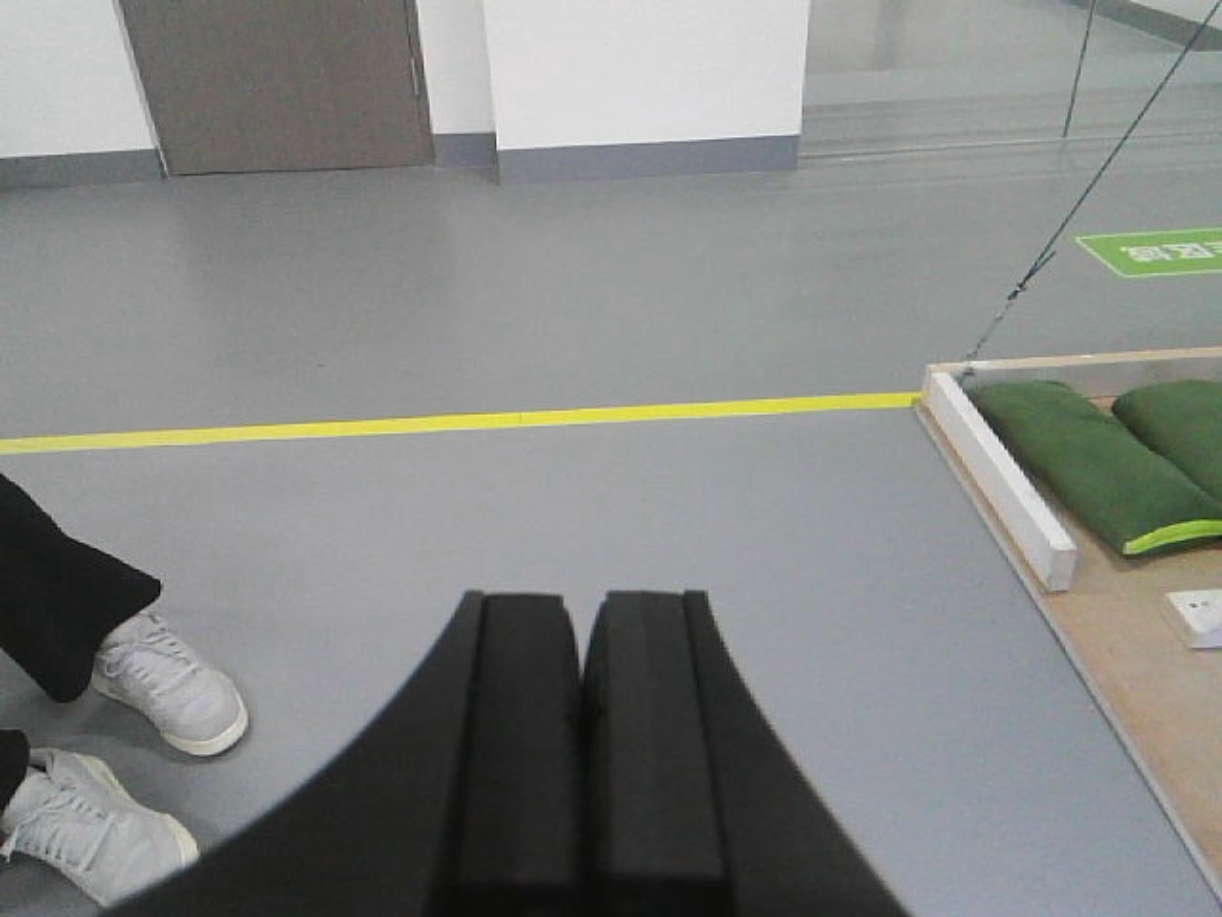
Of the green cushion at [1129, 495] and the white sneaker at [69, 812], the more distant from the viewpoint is the green cushion.
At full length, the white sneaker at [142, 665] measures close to 20.6 centimeters.
